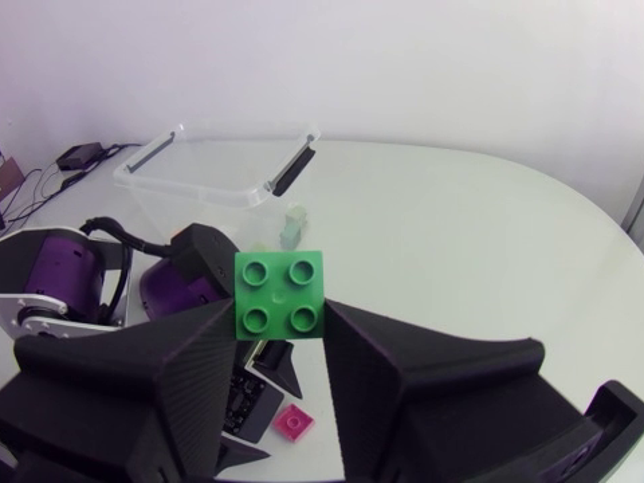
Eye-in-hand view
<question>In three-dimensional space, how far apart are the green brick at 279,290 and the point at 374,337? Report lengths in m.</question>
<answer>0.051 m.</answer>
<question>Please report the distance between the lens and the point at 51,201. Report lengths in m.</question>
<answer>0.733 m.</answer>
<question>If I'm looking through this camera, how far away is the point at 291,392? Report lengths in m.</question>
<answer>0.280 m.</answer>
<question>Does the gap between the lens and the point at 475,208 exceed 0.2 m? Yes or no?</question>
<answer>Yes.</answer>
